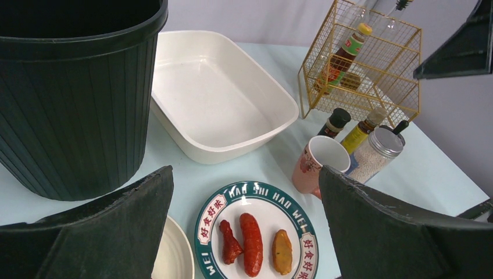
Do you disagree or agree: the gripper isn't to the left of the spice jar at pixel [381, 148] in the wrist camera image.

Disagree.

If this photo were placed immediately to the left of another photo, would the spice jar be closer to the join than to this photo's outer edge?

Yes.

